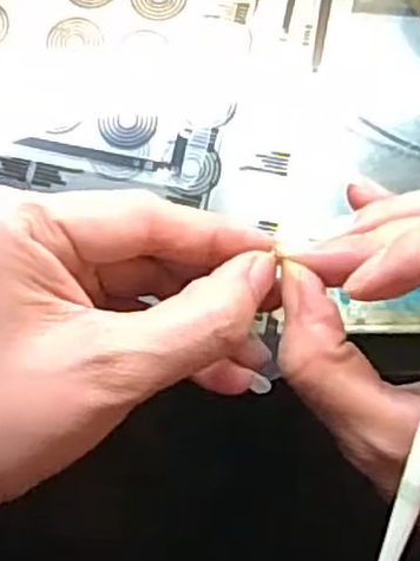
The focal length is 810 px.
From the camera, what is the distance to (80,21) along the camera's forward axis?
0.340 m

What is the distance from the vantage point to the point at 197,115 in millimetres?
331

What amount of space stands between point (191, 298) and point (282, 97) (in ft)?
0.501

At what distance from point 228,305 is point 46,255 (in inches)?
1.92

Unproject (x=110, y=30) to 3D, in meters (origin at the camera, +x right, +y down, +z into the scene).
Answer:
(-0.043, -0.107, 0.339)

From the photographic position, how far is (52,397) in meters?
0.201

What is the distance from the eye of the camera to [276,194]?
0.325m

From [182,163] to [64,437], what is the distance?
153 mm

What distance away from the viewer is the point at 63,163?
0.328 metres

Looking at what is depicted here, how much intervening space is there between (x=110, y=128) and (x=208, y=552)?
0.953ft

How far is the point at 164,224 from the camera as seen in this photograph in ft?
0.722

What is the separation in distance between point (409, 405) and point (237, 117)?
0.157m

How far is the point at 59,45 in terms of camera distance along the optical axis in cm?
33.7

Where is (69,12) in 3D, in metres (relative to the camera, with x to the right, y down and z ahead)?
(-0.061, -0.116, 0.341)

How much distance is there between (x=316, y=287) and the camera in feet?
0.724

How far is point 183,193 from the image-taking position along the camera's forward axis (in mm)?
324

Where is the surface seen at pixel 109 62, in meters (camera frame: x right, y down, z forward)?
(-0.043, -0.093, 0.336)
